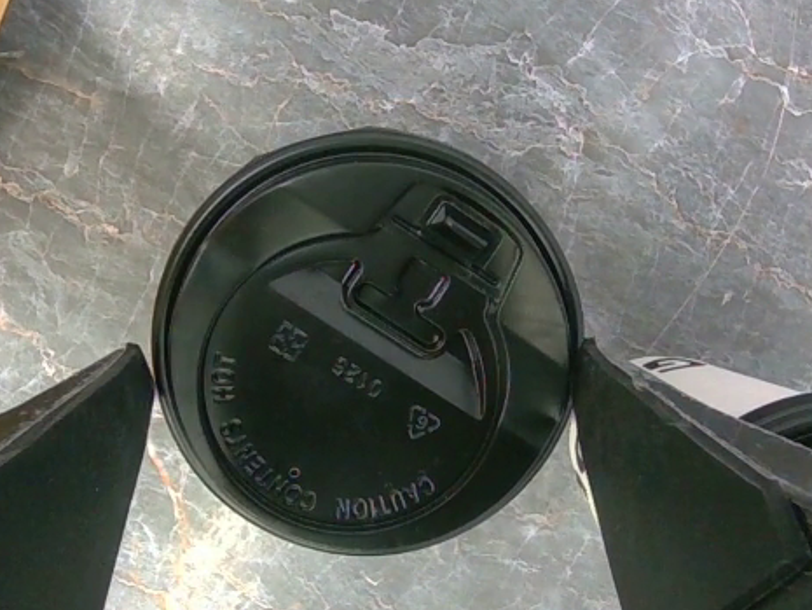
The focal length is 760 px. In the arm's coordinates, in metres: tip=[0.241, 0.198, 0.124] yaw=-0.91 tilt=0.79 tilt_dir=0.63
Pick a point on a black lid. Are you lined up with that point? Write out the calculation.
Black lid: pixel (369, 332)
Going straight down, the gripper lands at: (360, 363)
Error right in the picture ≈ 0.001 m
Error up in the picture ≈ 0.007 m
Picture right, in the arm's axes = (cos(yaw), sin(yaw)) = (cos(-0.91), sin(-0.91)) = (0.614, -0.790)
Picture up, in the arm's axes = (-sin(yaw), cos(yaw)) = (0.790, 0.614)
Move = error right × picture right + error up × picture up = 0.001 × (0.614, -0.790) + 0.007 × (0.790, 0.614) = (0.006, 0.004) m
New position = tip + move = (0.241, 0.198) + (0.006, 0.004) = (0.247, 0.202) m
Length of the move = √(0.006² + 0.004²) = 0.007 m
Lined up (within 0.02 m)? 0.007 < 0.02, so yes
